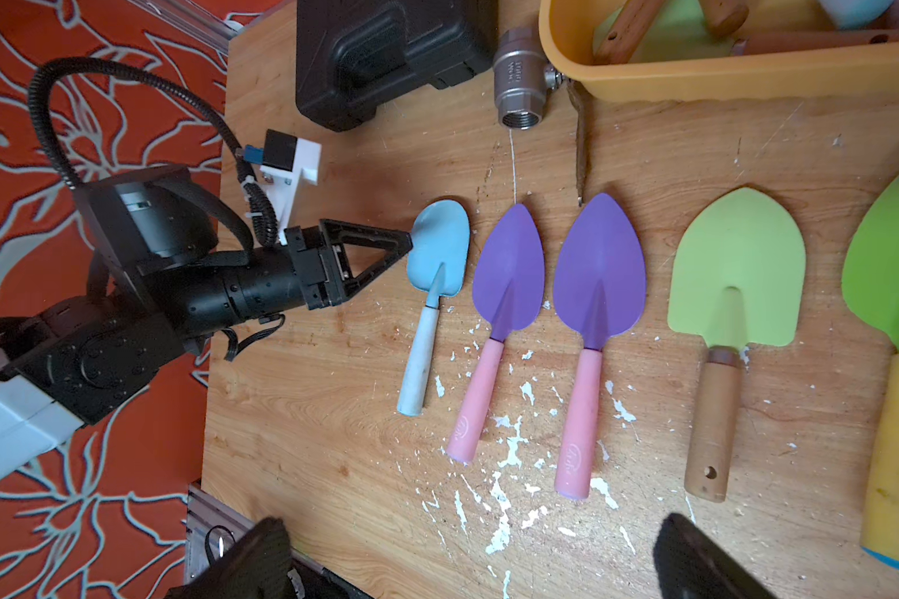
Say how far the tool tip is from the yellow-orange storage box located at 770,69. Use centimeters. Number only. 25
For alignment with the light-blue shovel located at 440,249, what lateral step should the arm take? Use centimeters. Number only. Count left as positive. 4
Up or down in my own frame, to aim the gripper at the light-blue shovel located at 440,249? down
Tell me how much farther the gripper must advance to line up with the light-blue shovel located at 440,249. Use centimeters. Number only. 32
